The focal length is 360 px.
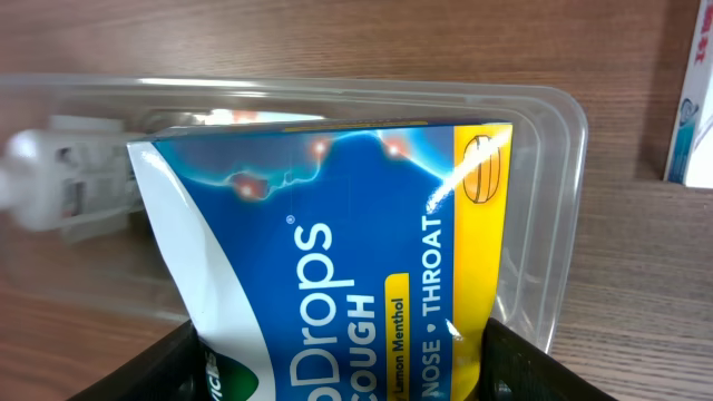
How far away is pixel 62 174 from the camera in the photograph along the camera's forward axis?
0.714 ft

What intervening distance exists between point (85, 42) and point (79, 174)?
0.486 feet

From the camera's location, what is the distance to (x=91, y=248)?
33.1cm

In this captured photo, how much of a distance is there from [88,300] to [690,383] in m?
0.487

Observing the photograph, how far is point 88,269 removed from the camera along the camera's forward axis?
33.6cm

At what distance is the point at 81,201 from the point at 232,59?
14.4 centimetres

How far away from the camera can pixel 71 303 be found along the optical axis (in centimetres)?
34.6

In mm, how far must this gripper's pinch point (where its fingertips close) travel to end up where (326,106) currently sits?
200

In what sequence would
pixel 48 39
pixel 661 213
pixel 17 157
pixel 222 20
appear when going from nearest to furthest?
pixel 17 157
pixel 661 213
pixel 222 20
pixel 48 39

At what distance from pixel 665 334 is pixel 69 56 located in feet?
1.652

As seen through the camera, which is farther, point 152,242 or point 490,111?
point 152,242

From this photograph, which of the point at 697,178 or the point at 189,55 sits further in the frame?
the point at 189,55

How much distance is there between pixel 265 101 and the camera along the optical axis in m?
0.275

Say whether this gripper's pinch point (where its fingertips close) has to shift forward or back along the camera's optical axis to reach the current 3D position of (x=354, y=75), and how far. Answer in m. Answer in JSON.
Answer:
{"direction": "forward", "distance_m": 0.163}

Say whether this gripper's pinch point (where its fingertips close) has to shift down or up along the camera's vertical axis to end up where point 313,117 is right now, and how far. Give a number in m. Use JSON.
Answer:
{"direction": "up", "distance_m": 0.095}

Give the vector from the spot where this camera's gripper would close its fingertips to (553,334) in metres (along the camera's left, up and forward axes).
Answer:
(-0.140, -0.060, 0.156)

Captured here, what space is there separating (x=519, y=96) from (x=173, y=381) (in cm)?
24.5

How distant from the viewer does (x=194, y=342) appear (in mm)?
78

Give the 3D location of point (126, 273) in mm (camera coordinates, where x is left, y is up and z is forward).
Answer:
(206, -68, 326)

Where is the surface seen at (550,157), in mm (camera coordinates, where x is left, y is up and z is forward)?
(-131, 28, 238)

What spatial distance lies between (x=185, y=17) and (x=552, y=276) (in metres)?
0.333

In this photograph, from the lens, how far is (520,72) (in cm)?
23.5

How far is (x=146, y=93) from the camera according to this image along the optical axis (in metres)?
0.296

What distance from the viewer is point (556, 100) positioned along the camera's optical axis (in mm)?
233

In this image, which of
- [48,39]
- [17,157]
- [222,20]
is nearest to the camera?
[17,157]

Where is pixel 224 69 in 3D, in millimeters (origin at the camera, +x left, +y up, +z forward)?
(100, 100, 278)

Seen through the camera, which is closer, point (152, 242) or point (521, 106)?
point (521, 106)
